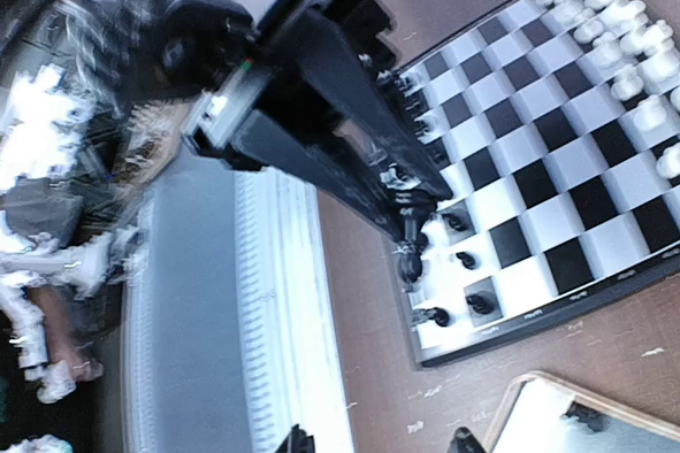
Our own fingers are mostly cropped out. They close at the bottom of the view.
### Does the end effector have to travel left to line up with the board at x=573, y=220? Yes or no?
no

